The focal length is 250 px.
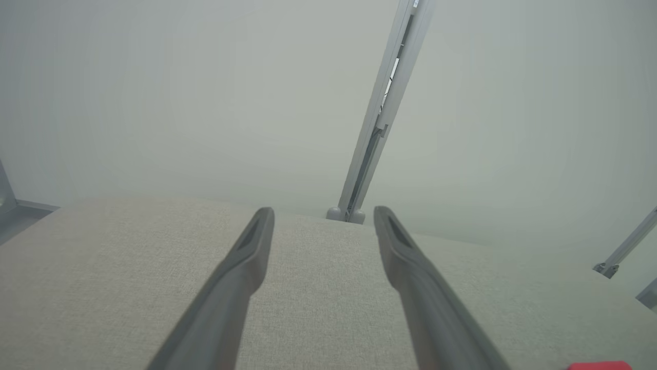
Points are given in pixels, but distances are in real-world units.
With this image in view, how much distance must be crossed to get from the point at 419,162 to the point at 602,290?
1.441 ft

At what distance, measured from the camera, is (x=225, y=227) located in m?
0.365

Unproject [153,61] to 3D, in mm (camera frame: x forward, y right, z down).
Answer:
(541, -381, -259)

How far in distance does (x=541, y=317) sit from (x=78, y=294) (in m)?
0.544

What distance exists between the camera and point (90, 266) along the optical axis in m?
0.258

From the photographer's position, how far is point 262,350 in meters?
0.220

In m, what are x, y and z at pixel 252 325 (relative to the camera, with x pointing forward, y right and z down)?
(0.239, -0.071, 0.139)

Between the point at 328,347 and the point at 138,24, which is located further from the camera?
the point at 138,24

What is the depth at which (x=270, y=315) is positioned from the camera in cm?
25.2

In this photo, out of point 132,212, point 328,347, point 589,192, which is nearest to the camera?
point 328,347

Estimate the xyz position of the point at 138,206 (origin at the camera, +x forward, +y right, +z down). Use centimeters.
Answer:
(37.2, -28.2, 4.0)

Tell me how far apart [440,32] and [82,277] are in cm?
70.7

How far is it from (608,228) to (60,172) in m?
1.657

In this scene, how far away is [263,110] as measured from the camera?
59.6 centimetres

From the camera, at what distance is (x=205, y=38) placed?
524 mm

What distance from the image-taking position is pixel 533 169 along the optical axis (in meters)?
0.678

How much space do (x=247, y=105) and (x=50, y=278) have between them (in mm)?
455

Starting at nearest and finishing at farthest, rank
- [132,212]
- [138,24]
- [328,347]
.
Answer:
[328,347] → [132,212] → [138,24]

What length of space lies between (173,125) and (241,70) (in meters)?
0.220

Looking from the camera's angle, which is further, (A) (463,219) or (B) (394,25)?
(A) (463,219)

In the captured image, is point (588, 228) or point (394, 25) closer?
point (394, 25)

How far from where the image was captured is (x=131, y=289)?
245mm

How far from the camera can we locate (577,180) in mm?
691
